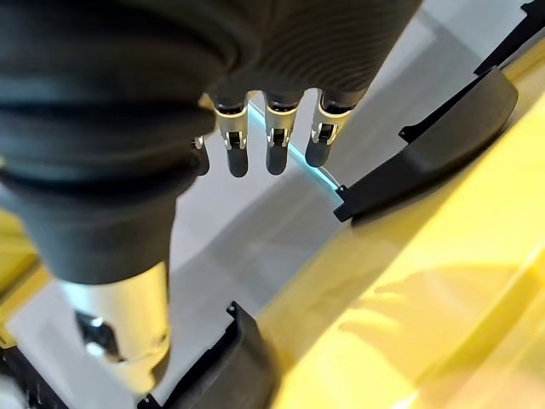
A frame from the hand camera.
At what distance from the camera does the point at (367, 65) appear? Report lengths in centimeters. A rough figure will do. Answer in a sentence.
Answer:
The distance between the lens and the point at (367, 65) is 8 centimeters.
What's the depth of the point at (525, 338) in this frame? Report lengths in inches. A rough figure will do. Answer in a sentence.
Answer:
Relative to the camera, the point at (525, 338) sits at a depth of 5 inches.
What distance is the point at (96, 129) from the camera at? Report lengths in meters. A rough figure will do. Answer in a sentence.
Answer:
The z-distance from the camera to the point at (96, 129) is 0.05 meters.
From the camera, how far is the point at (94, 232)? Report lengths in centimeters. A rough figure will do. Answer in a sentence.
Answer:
The camera is separated from the point at (94, 232) by 6 centimeters.
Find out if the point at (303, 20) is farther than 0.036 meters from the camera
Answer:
Yes.
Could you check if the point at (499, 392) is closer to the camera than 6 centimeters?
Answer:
No.
